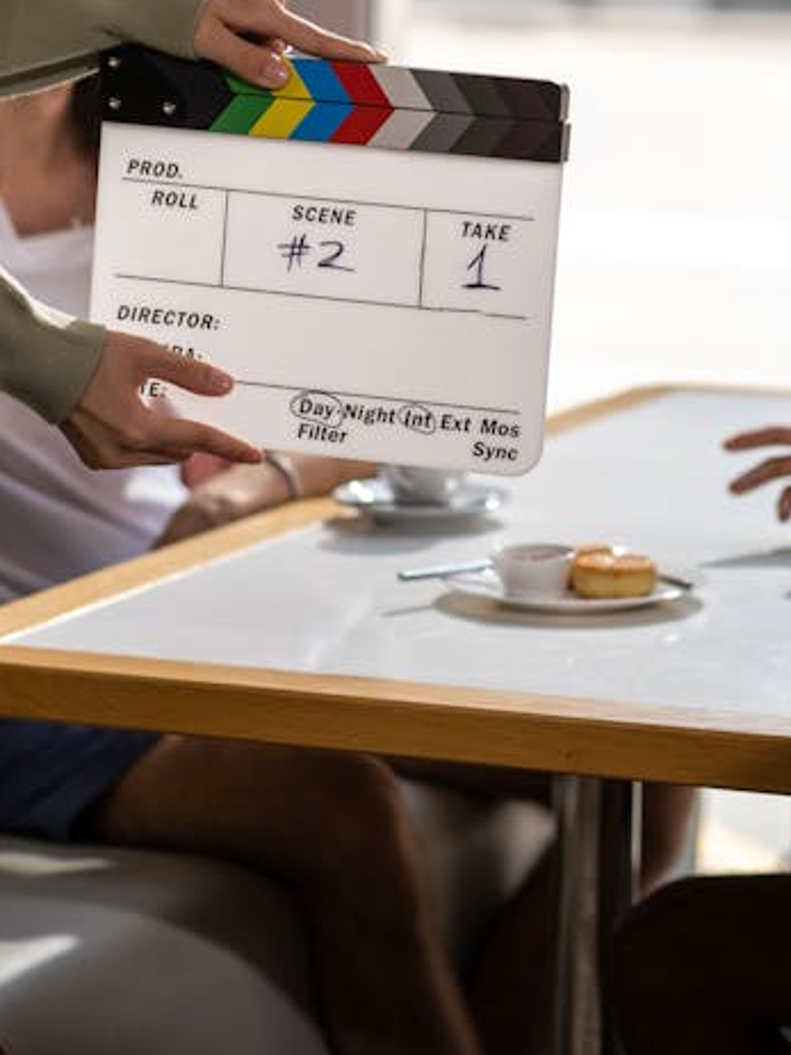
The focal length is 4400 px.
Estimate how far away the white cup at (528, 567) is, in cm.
346.3
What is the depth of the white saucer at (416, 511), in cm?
399.3
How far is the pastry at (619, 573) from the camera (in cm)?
345.5
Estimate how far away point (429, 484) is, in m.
4.010
